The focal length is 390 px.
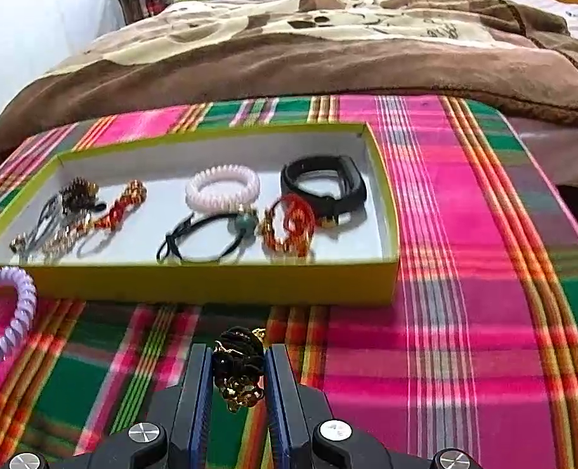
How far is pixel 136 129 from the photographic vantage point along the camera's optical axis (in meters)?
0.405

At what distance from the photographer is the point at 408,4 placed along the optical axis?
45.41 inches

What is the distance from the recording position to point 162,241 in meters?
0.248

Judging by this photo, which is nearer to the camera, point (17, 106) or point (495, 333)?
point (495, 333)

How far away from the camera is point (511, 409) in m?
0.143

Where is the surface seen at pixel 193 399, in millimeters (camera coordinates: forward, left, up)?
(86, 22, -40)

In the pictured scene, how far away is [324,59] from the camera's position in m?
0.734

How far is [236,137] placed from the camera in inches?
11.90

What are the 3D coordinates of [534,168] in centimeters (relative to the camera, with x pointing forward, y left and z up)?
(28.5, -21.3, 5.9)

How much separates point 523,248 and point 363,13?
1.013 metres

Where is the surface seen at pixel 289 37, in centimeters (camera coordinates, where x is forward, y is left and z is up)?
(84.8, -1.4, 46.9)

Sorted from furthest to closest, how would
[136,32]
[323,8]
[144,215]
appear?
[323,8]
[136,32]
[144,215]

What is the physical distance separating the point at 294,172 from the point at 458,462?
23.7 cm

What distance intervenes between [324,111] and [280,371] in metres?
0.329

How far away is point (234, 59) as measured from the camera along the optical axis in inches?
30.44

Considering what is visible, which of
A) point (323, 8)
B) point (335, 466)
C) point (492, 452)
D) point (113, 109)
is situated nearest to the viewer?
point (335, 466)

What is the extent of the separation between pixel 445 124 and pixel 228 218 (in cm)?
23.4

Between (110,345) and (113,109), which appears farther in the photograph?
(113,109)

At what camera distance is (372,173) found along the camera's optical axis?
26.7 cm

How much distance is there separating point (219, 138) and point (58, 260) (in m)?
0.156

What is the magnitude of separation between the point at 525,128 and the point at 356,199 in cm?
58.4

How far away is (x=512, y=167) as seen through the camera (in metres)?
0.287

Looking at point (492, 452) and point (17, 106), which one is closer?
point (492, 452)
